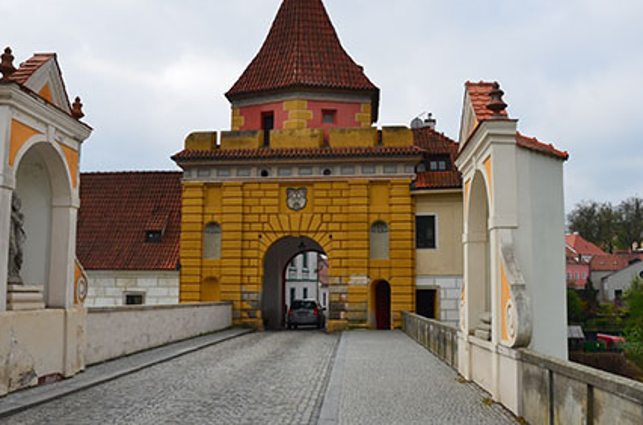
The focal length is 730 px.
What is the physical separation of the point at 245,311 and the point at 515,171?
1892cm

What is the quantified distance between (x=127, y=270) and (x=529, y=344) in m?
22.6

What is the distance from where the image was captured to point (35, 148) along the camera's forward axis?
41.2 ft

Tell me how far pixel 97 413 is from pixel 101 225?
23.0m

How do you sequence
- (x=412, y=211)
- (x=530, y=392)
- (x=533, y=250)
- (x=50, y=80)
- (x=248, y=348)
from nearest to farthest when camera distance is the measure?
(x=530, y=392), (x=533, y=250), (x=50, y=80), (x=248, y=348), (x=412, y=211)

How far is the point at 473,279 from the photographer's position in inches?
486

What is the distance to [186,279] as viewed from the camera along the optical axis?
27.8m

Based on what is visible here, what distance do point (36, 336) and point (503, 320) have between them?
706 cm

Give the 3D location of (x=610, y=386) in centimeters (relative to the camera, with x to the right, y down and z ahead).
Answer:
(223, 134, 567)

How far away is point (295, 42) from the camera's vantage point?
30989mm

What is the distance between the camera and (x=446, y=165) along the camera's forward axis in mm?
30548

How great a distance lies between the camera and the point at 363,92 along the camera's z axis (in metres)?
29.9

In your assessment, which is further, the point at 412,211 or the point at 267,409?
the point at 412,211

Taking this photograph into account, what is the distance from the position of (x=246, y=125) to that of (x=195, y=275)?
6743mm

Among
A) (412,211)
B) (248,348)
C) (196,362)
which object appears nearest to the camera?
(196,362)

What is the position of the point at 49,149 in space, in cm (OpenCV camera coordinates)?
(-465, -107, 1245)

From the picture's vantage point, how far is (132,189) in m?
32.8

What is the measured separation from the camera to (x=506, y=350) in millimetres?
9383

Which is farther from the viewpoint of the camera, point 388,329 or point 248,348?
point 388,329

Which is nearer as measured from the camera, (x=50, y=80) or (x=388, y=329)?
(x=50, y=80)

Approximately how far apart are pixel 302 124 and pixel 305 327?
952 cm

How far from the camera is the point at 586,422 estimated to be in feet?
20.4

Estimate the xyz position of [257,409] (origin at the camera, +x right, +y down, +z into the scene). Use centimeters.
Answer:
(-85, 260, 974)
